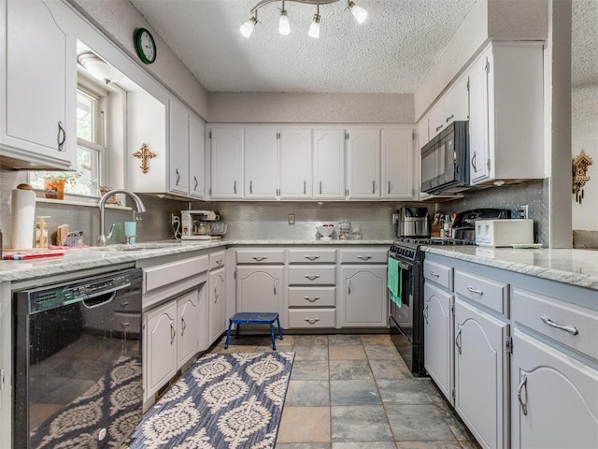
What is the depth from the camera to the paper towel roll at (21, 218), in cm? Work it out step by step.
Edges: (23, 188), (21, 249)
Actual size across the view ≈ 28.9 cm
Size in pixels = √((23 − 21)² + (249 − 188)²) = 61 px
Focal length ≈ 320 px
Distance from the camera = focal length × actual size ÷ size in pixels = 320 × 28.9 ÷ 61 = 151.6 cm
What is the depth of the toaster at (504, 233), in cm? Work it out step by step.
Edges: (475, 233), (534, 233)
Actual size across the view ≈ 36.0 cm
Size in pixels = 534 − 475 = 59 px
Distance from the camera = focal length × actual size ÷ size in pixels = 320 × 36.0 ÷ 59 = 195.3 cm
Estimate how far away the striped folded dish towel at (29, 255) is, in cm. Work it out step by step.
Edges: (2, 256), (64, 254)
Actual size across the view ≈ 26.0 cm
Size in pixels = √((64 − 2)² + (256 − 254)²) = 62 px
Distance from the camera = focal length × actual size ÷ size in pixels = 320 × 26.0 ÷ 62 = 134.2 cm
